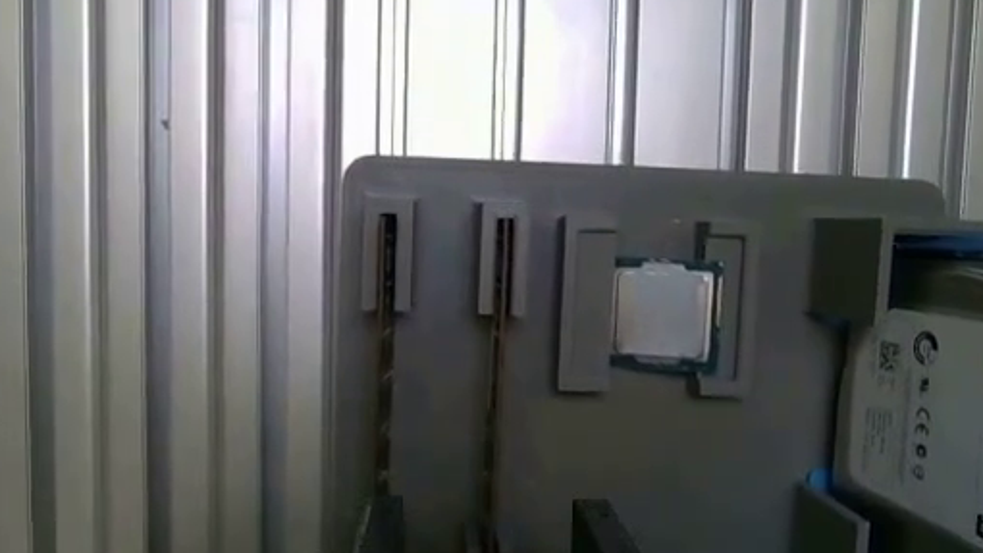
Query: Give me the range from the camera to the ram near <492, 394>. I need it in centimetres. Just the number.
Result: 26
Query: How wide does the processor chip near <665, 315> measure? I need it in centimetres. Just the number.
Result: 3
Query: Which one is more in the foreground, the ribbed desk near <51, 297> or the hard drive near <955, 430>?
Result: hard drive
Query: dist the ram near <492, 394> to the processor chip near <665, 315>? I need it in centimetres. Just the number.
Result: 6
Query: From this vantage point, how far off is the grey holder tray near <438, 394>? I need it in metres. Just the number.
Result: 0.26
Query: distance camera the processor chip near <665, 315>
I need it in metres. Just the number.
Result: 0.25
